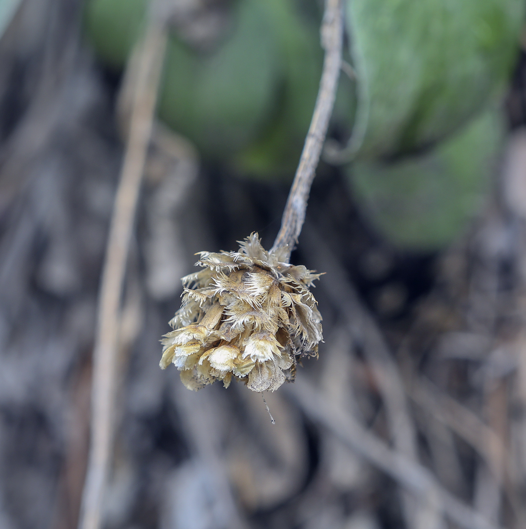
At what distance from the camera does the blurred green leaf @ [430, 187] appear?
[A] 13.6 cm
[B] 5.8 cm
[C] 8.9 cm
[C] 8.9 cm
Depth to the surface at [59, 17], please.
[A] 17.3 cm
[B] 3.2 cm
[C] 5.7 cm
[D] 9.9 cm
[D] 9.9 cm
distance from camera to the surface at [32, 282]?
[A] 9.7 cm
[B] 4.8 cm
[A] 9.7 cm
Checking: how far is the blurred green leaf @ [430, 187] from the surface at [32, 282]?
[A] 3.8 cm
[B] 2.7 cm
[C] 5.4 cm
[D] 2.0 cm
[C] 5.4 cm
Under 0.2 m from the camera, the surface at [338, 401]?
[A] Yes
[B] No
[A] Yes
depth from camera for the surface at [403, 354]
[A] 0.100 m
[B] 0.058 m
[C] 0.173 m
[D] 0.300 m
[A] 0.100 m
